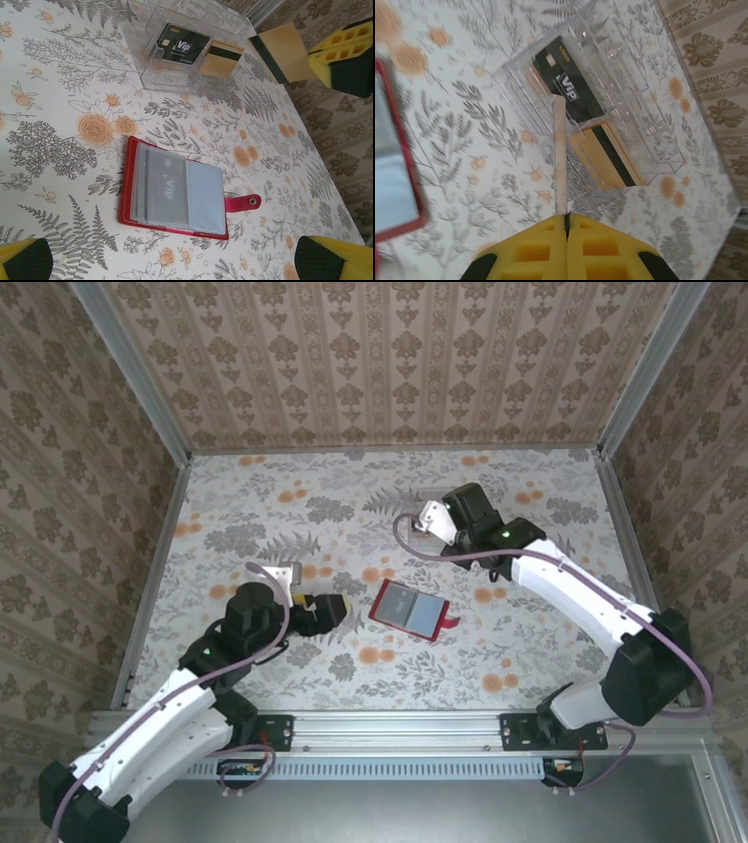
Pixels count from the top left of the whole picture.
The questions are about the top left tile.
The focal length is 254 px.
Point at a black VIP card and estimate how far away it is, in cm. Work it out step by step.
Location: (174, 46)
Endpoints: (176, 62), (187, 29)
Size in pixels = sqrt((187 - 176)^2 + (62 - 29)^2) = 35 px
Real size ≈ 5.2 cm
Depth = focal length * real size / size in pixels = 254 * 5.2 / 35 = 37.7 cm
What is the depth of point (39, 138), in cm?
24.8
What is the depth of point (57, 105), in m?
0.27
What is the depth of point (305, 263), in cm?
8.7
